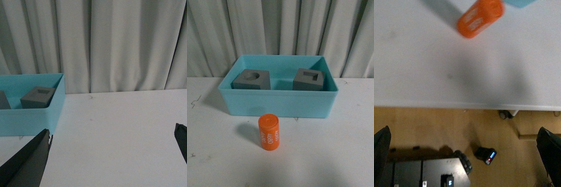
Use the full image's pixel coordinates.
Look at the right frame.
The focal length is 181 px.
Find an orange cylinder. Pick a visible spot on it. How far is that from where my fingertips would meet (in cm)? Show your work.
Where the fingertips would meet: pixel (459, 129), depth ≈ 10.2 cm
Orange cylinder: pixel (480, 14), depth ≈ 27.7 cm
Ahead = object depth − fingertip depth = 27.7 − 10.2 = 17.5 cm
Right of the fingertips ≈ 4.7 cm
Down from the fingertips ≈ -14.0 cm
Total distance = √(ahead² + right² + down²) = √(17.5² + 4.7² + (-14.0)²) = 22.9 cm
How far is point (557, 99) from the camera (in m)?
0.431
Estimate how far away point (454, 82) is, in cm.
31.6
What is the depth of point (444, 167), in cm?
85.9
